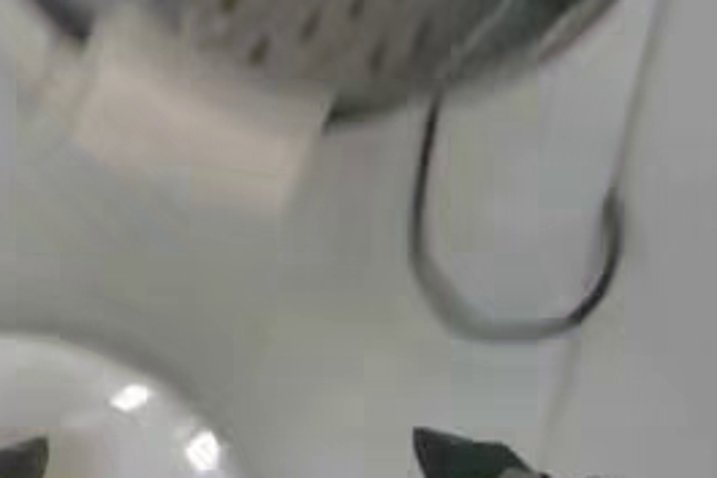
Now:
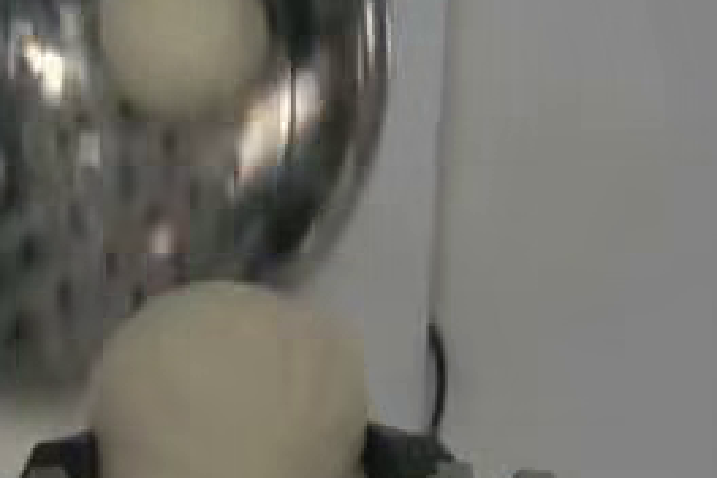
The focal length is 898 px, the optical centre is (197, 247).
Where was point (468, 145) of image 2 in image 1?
[687, 12]
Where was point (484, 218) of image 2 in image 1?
[689, 91]
